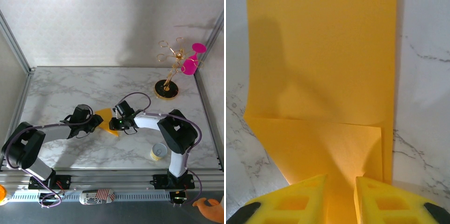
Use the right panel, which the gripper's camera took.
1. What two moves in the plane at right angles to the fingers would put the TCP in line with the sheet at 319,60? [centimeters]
Left 1.3 centimetres; up 5.6 centimetres.
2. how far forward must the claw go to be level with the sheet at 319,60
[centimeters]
3.0 centimetres.
